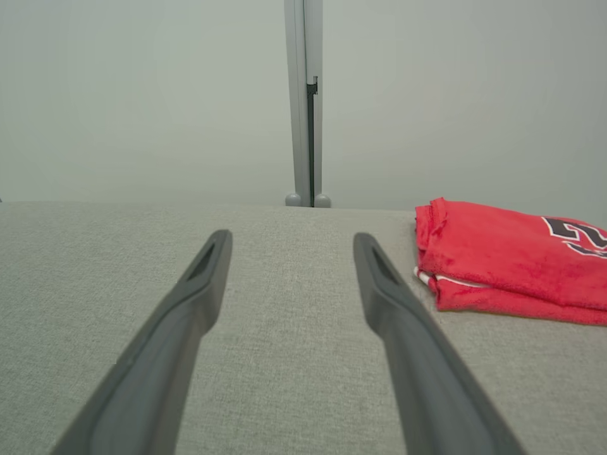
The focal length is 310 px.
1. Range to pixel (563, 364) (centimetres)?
I'd say 21.9 centimetres.
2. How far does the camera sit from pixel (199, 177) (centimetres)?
Its depth is about 75.0 centimetres.
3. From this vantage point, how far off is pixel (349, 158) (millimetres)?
Pixel (349, 158) sits about 669 millimetres away.
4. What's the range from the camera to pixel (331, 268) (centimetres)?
About 31.1 centimetres.
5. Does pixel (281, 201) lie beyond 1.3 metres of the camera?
No
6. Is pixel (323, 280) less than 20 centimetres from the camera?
No
